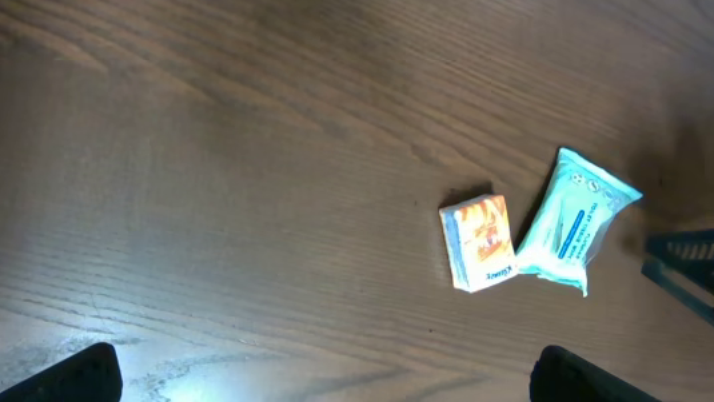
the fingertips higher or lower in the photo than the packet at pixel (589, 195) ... lower
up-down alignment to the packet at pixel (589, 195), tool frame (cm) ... 10 down
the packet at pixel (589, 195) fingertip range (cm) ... 43
